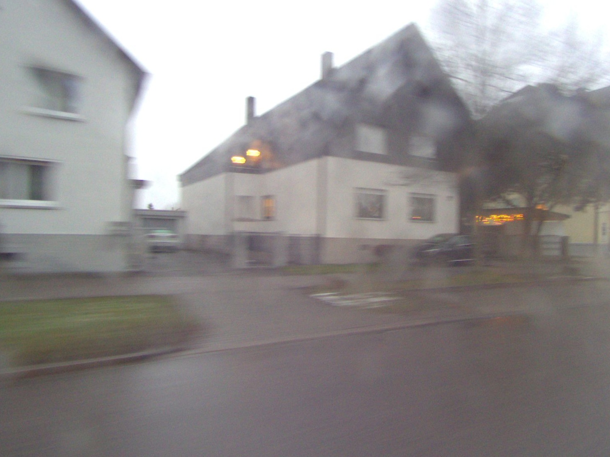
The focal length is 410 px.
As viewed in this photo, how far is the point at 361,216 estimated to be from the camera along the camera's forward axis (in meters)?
18.2

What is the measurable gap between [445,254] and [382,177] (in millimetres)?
4331

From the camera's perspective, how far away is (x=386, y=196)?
18887 millimetres

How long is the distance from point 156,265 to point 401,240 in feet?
31.7

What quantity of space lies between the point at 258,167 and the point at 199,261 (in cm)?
874

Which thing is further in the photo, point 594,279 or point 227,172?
point 227,172

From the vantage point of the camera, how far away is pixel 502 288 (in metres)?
11.3

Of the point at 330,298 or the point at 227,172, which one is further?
the point at 227,172

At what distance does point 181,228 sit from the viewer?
30.9 m

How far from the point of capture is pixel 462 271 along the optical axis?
506 inches

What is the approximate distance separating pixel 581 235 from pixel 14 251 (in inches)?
1265

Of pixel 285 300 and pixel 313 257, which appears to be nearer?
pixel 285 300

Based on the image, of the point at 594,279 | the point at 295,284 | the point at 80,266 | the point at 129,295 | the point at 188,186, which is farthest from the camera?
the point at 188,186

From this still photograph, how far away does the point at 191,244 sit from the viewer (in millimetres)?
28467

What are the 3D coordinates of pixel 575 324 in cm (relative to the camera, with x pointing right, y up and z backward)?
(473, -161, -722)

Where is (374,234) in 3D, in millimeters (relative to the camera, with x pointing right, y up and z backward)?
(3135, -266, -18500)

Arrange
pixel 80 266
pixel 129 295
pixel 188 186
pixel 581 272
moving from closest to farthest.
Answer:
1. pixel 129 295
2. pixel 80 266
3. pixel 581 272
4. pixel 188 186

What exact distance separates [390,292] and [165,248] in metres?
16.9

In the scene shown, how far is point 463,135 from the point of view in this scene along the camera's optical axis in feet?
37.8

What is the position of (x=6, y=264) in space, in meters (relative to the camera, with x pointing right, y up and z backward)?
(-8.40, -0.97, -11.30)

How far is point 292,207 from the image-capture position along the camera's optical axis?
64.1 ft

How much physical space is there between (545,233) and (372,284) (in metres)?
18.7

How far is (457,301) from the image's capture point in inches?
352
